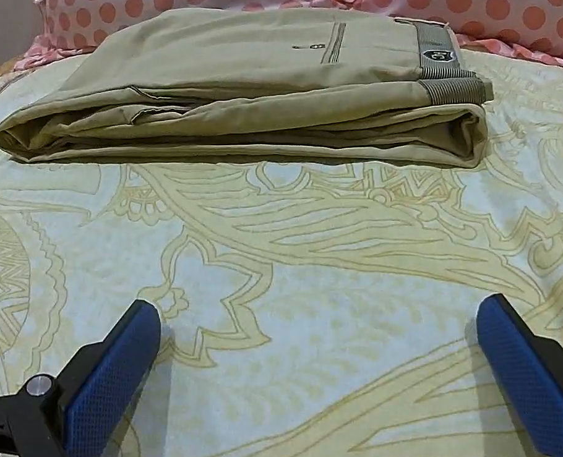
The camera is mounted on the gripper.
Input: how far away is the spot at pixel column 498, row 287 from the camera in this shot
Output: About 11.7 cm
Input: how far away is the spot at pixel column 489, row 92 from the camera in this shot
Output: About 16.9 cm
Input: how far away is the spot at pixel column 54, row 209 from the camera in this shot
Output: About 17.4 cm
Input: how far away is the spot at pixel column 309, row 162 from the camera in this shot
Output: About 18.6 cm
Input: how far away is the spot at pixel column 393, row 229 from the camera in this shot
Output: About 14.6 cm
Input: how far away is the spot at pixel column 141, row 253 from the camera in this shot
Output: About 14.7 cm
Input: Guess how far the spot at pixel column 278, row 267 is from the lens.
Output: About 13.7 cm
